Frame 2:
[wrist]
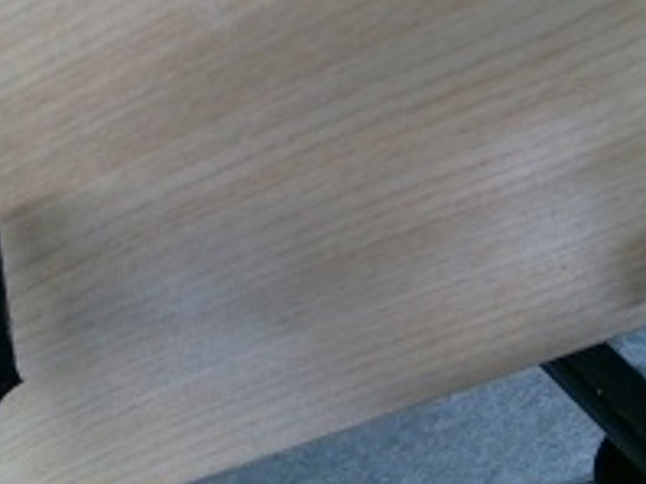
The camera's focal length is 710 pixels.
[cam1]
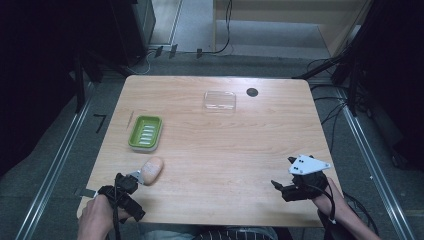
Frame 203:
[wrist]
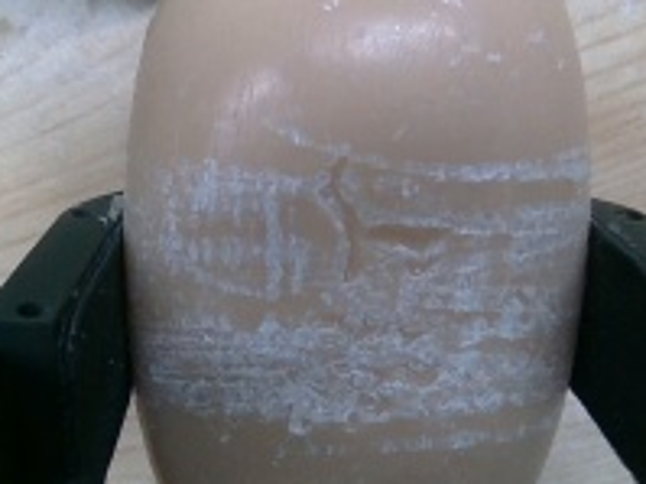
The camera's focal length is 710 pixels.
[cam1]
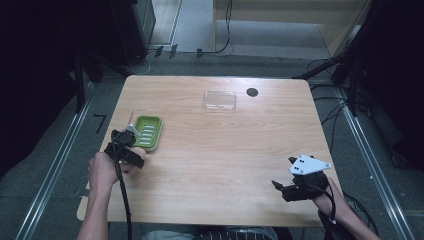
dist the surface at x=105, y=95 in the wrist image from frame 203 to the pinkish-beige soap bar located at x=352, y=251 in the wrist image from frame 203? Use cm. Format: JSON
{"result_cm": 7.9}
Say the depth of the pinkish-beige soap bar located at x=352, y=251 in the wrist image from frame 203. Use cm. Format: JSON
{"result_cm": 7.6}
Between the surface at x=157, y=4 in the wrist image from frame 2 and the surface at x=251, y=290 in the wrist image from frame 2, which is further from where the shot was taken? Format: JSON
{"result": "surface at x=251, y=290 in the wrist image from frame 2"}
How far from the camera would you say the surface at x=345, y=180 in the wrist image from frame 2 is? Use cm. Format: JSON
{"result_cm": 9.8}
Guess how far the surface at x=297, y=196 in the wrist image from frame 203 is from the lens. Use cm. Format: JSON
{"result_cm": 7.5}
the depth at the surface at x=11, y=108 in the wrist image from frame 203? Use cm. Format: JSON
{"result_cm": 13.4}
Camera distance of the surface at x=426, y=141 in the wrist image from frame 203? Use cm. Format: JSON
{"result_cm": 7.5}
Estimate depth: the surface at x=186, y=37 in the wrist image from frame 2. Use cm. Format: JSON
{"result_cm": 8.9}
